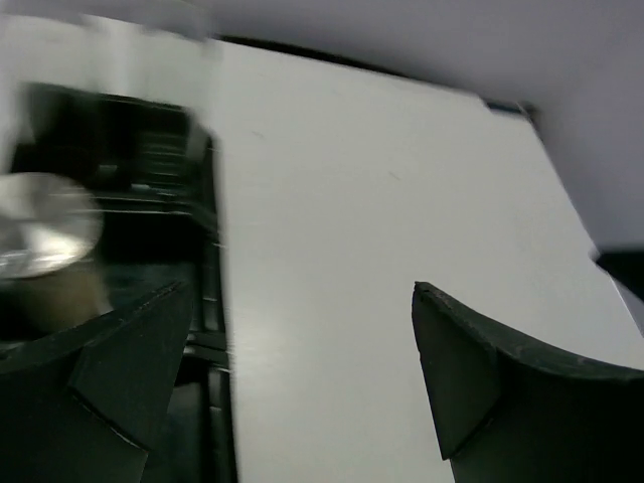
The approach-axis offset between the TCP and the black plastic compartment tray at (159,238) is 152mm.
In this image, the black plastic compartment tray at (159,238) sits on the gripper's left.
